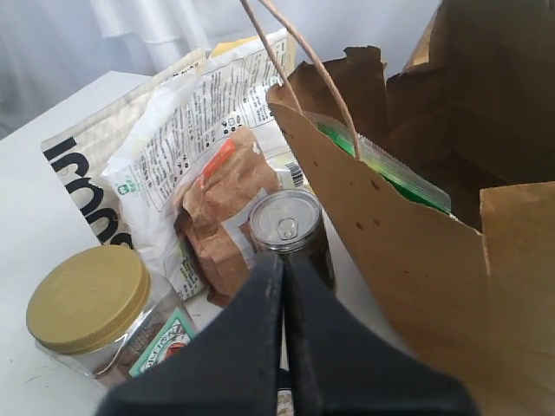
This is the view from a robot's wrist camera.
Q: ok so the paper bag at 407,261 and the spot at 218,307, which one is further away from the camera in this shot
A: The spot at 218,307.
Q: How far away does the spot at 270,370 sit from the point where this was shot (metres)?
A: Approximately 0.062 metres.
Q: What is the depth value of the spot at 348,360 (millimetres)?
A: Approximately 65 millimetres.
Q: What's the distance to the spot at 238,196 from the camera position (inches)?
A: Approximately 17.5 inches.
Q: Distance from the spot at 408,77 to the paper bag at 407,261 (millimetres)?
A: Approximately 187 millimetres.
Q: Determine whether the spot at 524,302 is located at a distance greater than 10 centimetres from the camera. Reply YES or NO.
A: YES.
